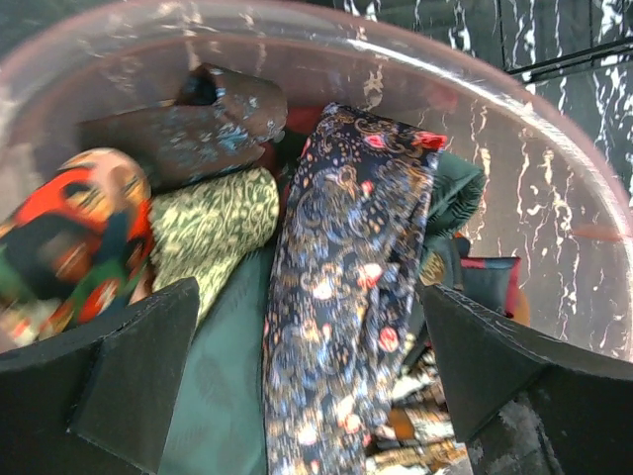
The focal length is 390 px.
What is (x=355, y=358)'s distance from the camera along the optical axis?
0.704ft

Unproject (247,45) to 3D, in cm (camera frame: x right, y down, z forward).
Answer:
(-2.4, -6.7, 13.1)

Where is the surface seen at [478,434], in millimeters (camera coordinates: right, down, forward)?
(43, 51, 101)

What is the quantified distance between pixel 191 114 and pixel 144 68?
0.022 metres

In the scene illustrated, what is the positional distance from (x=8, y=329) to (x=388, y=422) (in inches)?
8.05

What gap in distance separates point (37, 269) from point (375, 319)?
15.9cm

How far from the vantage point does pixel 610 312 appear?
435mm

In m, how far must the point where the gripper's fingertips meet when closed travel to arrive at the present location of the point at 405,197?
0.060

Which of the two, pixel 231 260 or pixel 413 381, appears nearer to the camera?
pixel 231 260

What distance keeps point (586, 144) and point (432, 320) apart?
10.9cm

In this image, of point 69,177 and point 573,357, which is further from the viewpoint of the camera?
point 69,177

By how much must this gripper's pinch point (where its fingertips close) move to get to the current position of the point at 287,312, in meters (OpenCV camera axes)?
(-0.014, 0.019, 0.057)

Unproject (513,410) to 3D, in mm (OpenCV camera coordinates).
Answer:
(43, 37, 84)

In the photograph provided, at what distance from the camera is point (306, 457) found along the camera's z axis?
0.222 metres

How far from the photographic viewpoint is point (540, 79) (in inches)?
13.50

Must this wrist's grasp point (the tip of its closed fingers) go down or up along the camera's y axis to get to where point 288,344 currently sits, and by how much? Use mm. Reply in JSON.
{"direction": "down", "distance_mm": 37}

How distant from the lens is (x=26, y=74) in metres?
0.115

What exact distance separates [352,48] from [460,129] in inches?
8.90

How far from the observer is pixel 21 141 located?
0.405 feet

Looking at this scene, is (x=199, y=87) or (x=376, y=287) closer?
(x=199, y=87)

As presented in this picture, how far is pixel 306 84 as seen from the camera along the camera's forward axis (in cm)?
16.8

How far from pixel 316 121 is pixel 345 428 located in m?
0.172

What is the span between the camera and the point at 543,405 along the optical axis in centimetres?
7.4

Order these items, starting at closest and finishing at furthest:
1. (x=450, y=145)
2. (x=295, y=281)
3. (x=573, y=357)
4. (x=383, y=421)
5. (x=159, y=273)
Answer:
(x=573, y=357) < (x=159, y=273) < (x=295, y=281) < (x=383, y=421) < (x=450, y=145)

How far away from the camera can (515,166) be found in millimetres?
355

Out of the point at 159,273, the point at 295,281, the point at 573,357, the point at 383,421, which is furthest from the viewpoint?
the point at 383,421

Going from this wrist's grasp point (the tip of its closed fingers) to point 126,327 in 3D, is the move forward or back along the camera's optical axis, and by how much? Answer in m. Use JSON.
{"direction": "back", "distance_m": 0.056}
